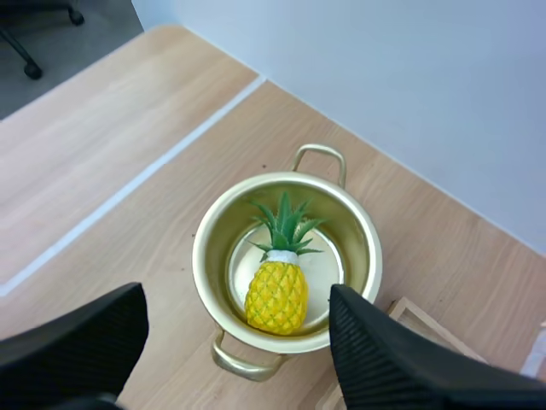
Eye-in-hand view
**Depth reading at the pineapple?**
About 10.8 inches

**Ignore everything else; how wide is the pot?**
About 6.3 inches

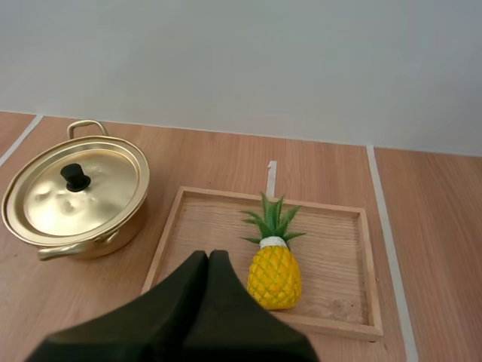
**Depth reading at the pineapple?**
About 12.3 inches

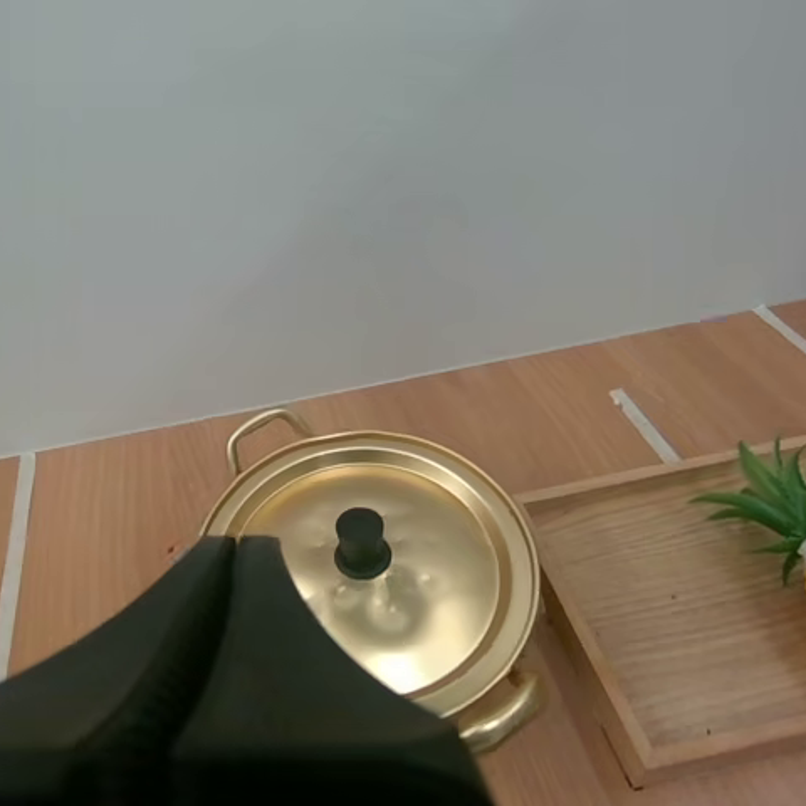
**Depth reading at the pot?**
About 12.9 inches

